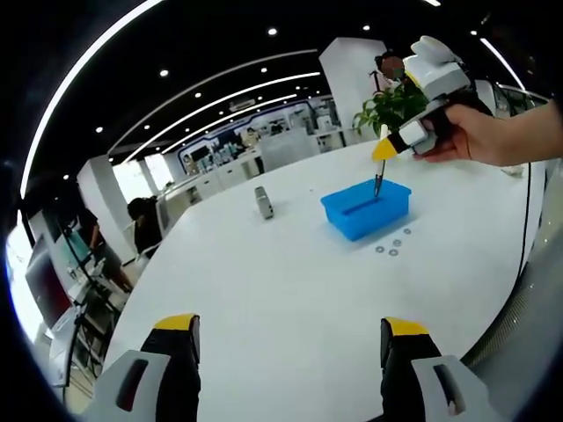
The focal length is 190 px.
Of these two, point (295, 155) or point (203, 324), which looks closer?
point (203, 324)

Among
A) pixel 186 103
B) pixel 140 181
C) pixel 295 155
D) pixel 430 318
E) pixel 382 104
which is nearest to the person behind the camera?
pixel 430 318

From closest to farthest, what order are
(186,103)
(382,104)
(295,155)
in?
(382,104) < (295,155) < (186,103)

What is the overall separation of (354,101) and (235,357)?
11.791 ft

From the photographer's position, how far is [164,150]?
4416 mm

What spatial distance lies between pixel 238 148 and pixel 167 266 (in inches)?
192.61

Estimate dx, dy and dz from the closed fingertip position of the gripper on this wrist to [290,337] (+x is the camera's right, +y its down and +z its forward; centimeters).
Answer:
(-0.5, 8.3, 9.6)

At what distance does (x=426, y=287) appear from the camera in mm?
198

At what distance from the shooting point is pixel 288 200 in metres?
0.59

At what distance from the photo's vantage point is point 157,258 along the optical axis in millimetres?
568

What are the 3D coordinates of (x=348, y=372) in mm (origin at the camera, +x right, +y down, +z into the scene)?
(61, 156, 150)

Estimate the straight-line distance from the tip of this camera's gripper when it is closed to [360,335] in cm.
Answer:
12.4

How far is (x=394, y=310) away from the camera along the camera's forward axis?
19.2 cm

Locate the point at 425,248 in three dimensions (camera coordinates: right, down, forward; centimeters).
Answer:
(22.2, 3.3, 25.2)

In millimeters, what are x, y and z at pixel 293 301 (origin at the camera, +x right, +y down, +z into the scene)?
(2, 109, 262)

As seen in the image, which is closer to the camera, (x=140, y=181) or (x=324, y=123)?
(x=324, y=123)

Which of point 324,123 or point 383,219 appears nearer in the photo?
point 383,219

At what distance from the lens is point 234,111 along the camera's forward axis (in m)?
4.36

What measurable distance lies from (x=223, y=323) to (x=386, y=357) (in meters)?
0.27

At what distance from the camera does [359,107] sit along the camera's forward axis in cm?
257.0

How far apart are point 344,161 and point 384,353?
849mm

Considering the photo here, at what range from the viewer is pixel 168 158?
4.46 metres

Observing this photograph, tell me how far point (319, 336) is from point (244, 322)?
11.8 cm

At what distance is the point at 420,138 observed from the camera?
5.93 inches

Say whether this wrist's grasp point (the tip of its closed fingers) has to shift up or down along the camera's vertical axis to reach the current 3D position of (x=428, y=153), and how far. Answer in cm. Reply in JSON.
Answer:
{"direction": "up", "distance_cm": 15.3}

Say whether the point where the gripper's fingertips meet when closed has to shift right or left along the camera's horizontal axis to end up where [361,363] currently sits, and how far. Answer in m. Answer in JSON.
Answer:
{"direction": "right", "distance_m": 0.072}

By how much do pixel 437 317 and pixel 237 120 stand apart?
5735 mm
